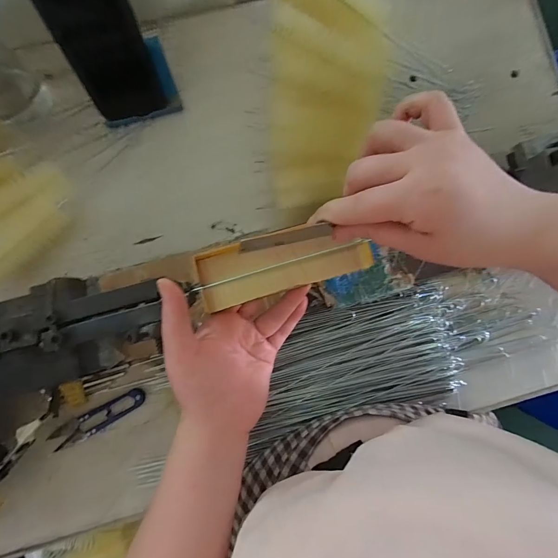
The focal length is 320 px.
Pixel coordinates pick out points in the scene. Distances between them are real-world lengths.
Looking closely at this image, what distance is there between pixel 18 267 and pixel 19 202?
7.6 cm

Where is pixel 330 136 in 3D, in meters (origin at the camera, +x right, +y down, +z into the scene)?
(0.050, -0.138, 0.313)

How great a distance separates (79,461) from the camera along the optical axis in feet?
1.28

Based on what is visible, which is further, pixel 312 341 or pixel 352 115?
pixel 312 341

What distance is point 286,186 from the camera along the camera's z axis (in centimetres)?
34.9

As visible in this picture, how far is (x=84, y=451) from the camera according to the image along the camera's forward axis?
1.277ft

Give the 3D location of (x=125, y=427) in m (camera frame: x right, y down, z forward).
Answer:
(-0.187, 0.181, 0.392)

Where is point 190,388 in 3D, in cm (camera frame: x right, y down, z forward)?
(-6.2, 7.6, 22.4)

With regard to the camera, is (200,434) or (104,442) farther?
(104,442)

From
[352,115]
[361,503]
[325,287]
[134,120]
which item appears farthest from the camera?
[134,120]

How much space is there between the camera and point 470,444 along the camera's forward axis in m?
0.21

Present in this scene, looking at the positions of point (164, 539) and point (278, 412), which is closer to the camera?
point (164, 539)

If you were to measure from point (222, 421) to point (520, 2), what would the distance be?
66.0cm

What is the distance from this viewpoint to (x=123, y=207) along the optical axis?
1.329 ft

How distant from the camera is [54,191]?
15.13 inches

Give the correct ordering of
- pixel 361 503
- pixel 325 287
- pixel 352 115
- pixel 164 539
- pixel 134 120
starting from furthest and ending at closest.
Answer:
pixel 134 120
pixel 325 287
pixel 352 115
pixel 164 539
pixel 361 503

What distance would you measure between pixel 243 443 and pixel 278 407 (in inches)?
4.98

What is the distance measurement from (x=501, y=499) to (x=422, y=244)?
0.465 feet

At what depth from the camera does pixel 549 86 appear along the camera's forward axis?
1.470ft

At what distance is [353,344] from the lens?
1.278ft

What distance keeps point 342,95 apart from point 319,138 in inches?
1.62

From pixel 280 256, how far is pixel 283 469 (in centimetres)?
22.2

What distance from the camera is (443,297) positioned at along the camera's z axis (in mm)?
413
